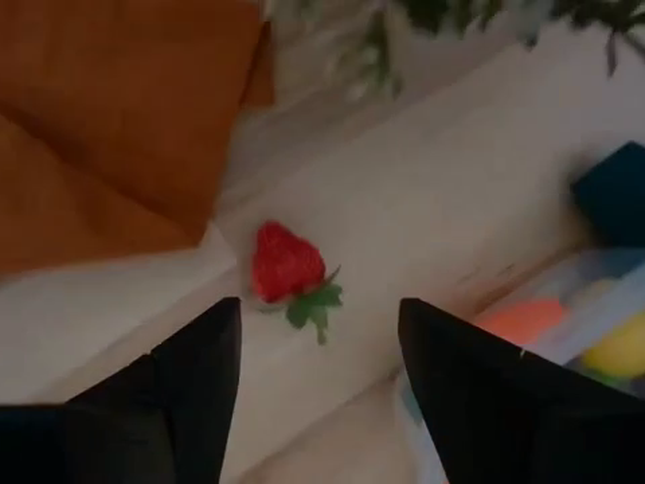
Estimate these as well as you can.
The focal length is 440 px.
If the red strawberry located at (x=286, y=260) and the tupperware located at (x=561, y=335) swapped places, on which side of the tupperware located at (x=561, y=335) would the red strawberry located at (x=286, y=260) then be in the image, right or left?
Answer: Right.
To move the tupperware located at (x=561, y=335) closer to the middle of the picture, which way would it have to go, left or right?
Answer: Left.
Of right or left, which half of the picture lacks the part of the orange cloth located at (x=26, y=121)?
Answer: Right.
